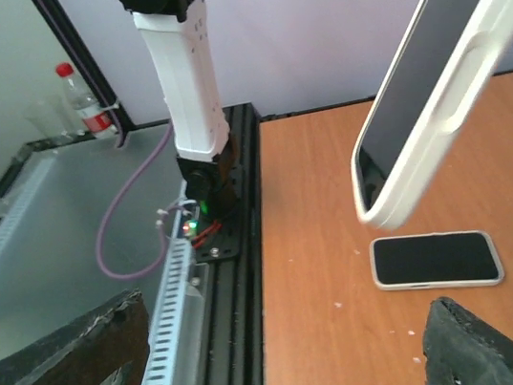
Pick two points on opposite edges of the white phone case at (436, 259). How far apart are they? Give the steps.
Real size ≈ 15.6 cm
Edges: (371, 263), (499, 257)
Apparent size = √((499 − 371)² + (263 − 257)²) = 128 px
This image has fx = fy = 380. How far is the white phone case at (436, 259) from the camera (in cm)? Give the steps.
Depth = focal length × real size / apparent size = 380 × 15.6 / 128 = 46.3 cm
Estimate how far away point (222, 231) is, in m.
0.58
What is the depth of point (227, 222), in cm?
59.1
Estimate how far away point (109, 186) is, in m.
0.73
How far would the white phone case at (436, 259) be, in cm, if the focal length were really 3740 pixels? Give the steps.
Depth = focal length × real size / apparent size = 3740 × 15.6 / 128 = 455.8 cm
